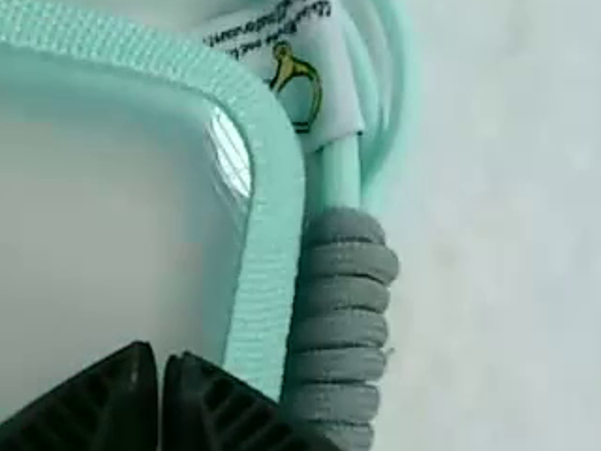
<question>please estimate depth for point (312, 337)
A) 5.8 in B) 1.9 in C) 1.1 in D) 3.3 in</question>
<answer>A</answer>
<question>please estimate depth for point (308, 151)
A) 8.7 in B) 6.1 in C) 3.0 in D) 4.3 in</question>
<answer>B</answer>
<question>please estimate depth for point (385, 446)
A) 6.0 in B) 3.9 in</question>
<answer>A</answer>
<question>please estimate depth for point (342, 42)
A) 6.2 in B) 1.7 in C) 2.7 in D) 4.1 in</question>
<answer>A</answer>
